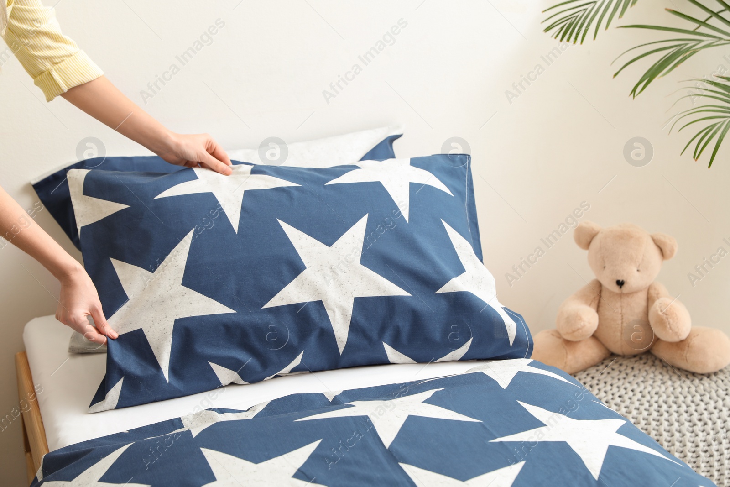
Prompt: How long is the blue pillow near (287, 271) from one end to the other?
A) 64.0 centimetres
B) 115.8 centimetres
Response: A

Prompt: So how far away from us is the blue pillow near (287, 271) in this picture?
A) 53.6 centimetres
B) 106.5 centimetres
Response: B

